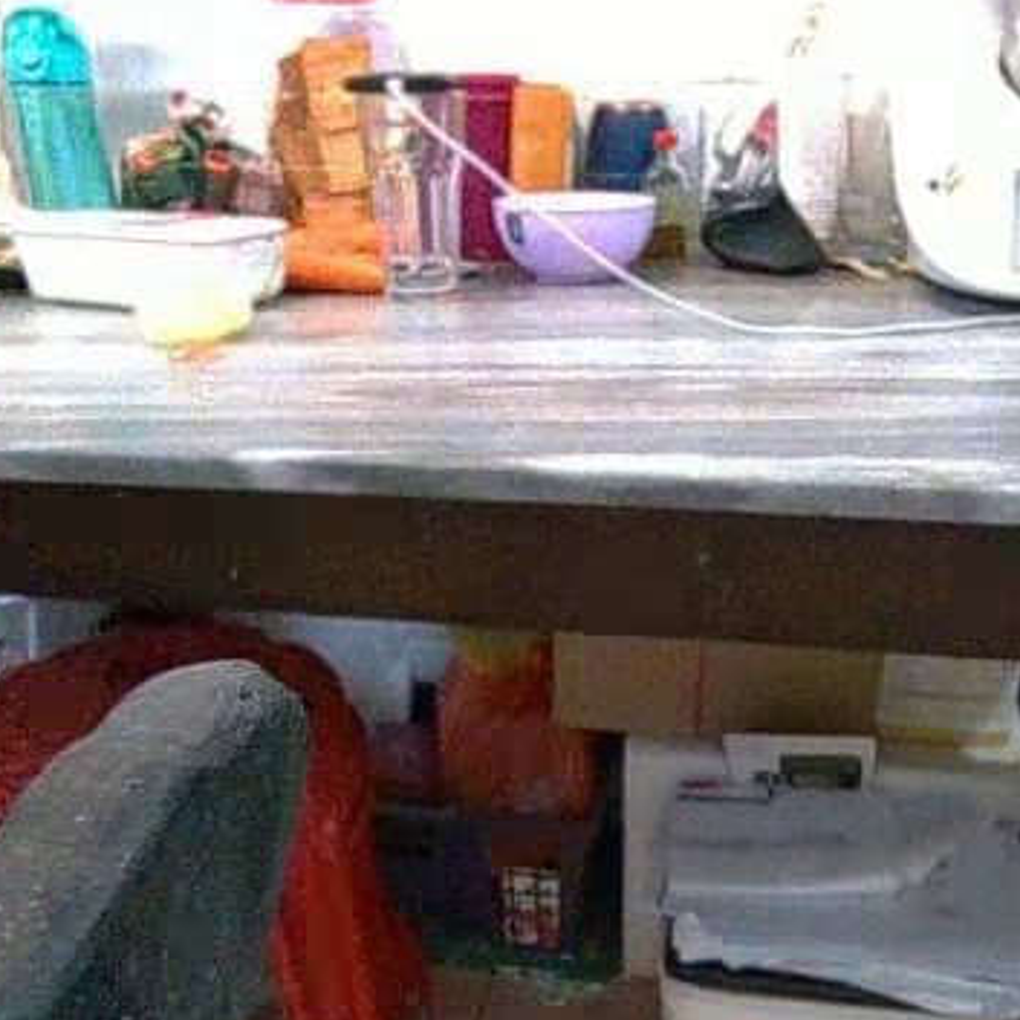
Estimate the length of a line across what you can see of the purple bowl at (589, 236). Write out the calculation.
Physical size ≈ 11.9 cm
Opposite edges: (501, 236), (648, 236)
Apparent size = 648 − 501 = 147 px
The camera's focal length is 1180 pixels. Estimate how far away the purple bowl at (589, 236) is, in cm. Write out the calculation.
Depth = focal length × physical size / apparent size = 1180 × 11.9 / 147 = 95.5 cm
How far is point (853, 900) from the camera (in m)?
0.956
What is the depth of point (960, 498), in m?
0.489
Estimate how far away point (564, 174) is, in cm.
105.5
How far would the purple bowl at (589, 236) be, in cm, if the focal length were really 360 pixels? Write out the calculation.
Depth = focal length × physical size / apparent size = 360 × 11.9 / 147 = 29.1 cm
